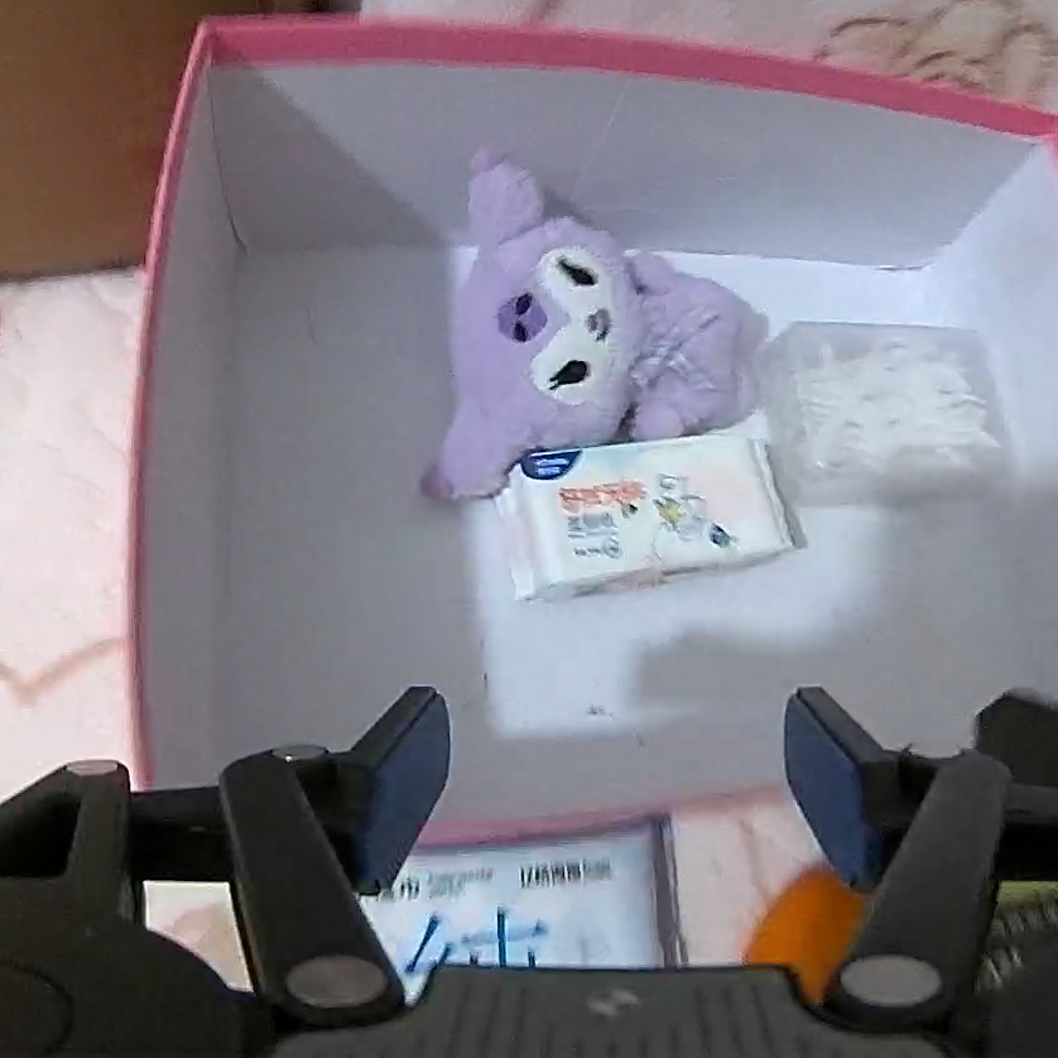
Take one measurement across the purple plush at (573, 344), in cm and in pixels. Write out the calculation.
Real size ≈ 9.9 cm
Edges: (453, 325), (747, 373)
Size in the image = √((747 - 453)² + (373 - 325)²) = 298 px
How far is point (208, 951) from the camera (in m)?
0.233
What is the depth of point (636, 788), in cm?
27.9
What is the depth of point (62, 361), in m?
0.277
